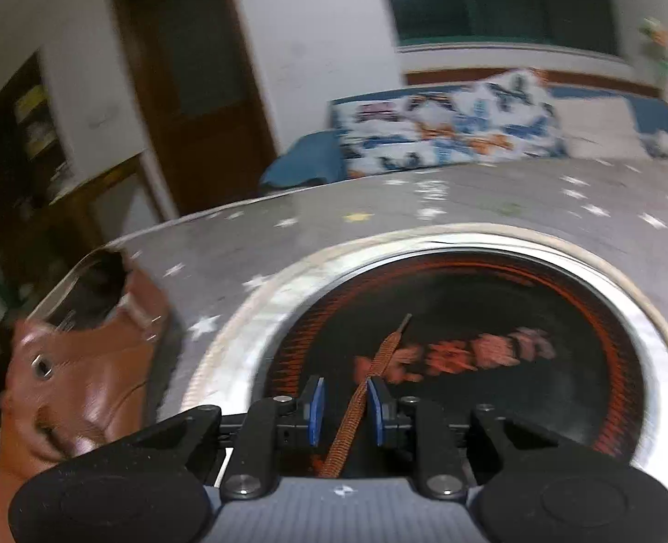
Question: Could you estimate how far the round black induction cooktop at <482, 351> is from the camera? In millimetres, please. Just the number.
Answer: 174

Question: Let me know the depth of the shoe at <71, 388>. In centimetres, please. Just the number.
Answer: 12.4

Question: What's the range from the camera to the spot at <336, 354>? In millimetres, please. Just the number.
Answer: 199

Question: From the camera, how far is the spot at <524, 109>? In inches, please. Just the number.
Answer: 55.0

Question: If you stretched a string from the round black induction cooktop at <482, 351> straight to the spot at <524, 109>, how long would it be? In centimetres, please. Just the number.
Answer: 174.1

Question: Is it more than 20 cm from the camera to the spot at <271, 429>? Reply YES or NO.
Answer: NO

